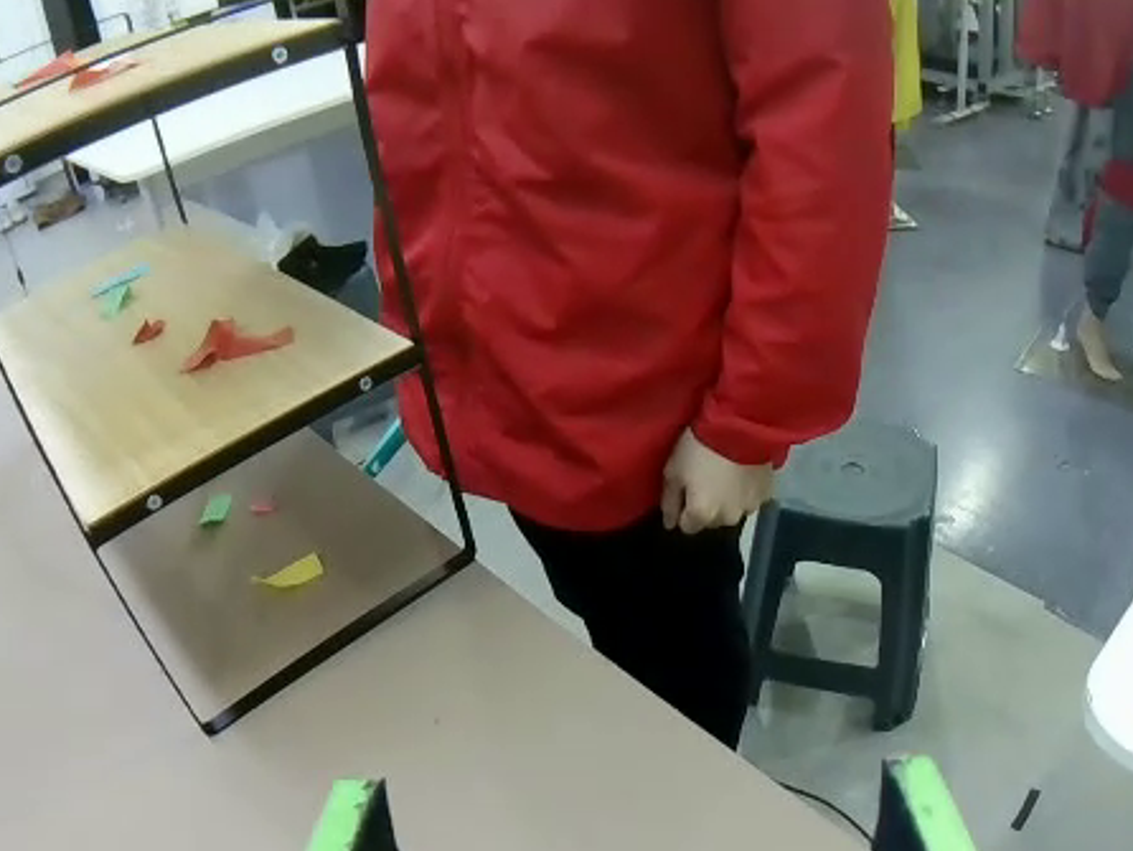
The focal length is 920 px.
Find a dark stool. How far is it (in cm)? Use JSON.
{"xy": [854, 506], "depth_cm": 129.3}
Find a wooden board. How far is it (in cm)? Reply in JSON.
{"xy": [125, 422], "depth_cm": 46.6}
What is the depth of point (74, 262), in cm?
361.3
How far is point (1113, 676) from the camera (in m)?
0.464
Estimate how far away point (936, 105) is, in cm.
421.4
